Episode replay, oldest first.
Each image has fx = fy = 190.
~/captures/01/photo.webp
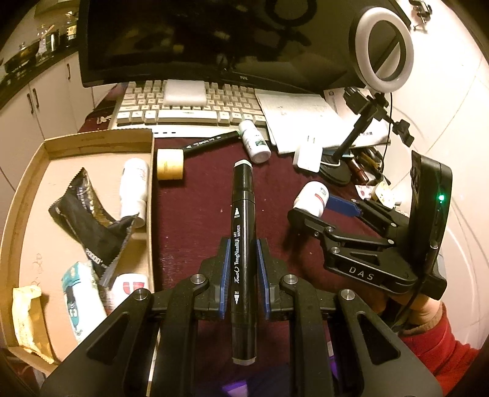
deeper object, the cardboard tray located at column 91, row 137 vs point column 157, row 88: point column 157, row 88
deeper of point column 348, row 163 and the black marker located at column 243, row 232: point column 348, row 163
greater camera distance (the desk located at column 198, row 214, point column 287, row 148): point column 287, row 148
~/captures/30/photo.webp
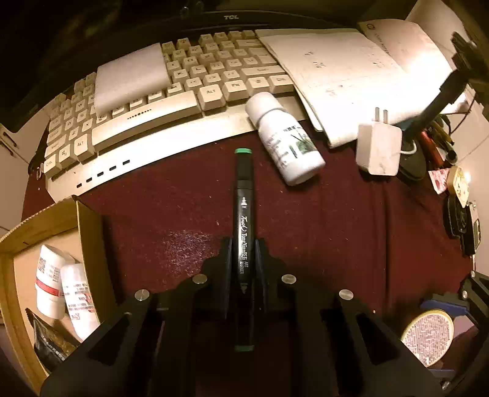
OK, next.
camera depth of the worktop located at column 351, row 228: 142 mm
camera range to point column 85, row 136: 128 mm
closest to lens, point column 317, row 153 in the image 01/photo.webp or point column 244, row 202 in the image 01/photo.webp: point column 244, row 202 in the image 01/photo.webp
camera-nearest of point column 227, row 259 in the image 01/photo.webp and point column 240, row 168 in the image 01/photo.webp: point column 227, row 259 in the image 01/photo.webp
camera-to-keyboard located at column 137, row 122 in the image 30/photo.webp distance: 138 mm
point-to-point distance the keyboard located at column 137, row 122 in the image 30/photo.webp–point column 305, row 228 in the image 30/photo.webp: 169 mm
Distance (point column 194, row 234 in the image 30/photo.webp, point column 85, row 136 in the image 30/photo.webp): 147 mm
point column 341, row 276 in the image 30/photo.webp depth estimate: 127 mm
